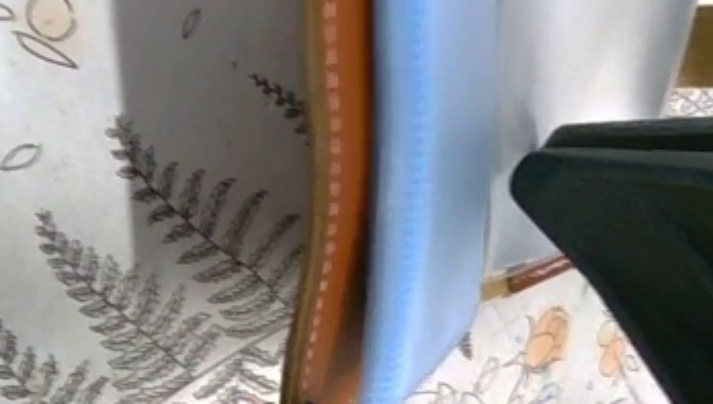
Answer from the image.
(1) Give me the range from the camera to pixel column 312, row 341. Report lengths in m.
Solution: 0.136 m
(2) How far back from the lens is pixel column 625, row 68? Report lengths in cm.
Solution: 22.4 cm
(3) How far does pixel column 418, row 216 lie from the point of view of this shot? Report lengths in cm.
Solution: 13.7 cm
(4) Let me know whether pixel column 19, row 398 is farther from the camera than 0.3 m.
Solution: No
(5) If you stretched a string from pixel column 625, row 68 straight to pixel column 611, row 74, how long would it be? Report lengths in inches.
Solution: 0.2 in
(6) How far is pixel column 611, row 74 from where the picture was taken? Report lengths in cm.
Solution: 22.1 cm
